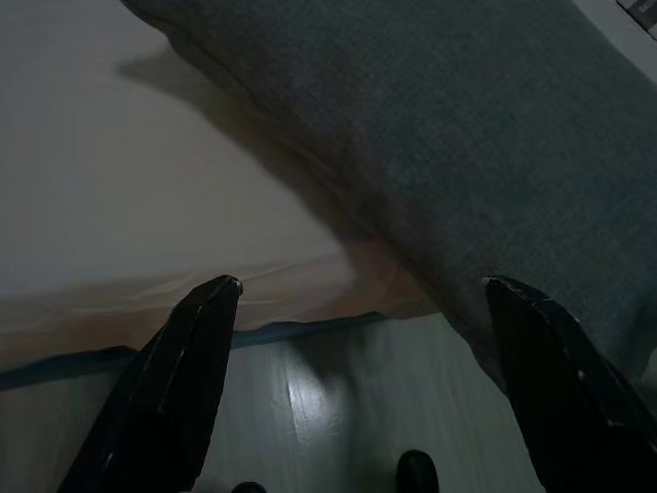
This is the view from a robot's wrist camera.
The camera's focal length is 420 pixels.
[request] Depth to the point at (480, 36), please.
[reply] 238mm
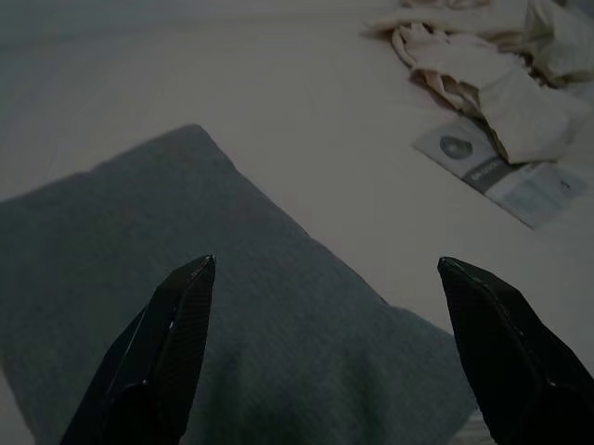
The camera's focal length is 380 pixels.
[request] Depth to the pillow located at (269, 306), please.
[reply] 263mm
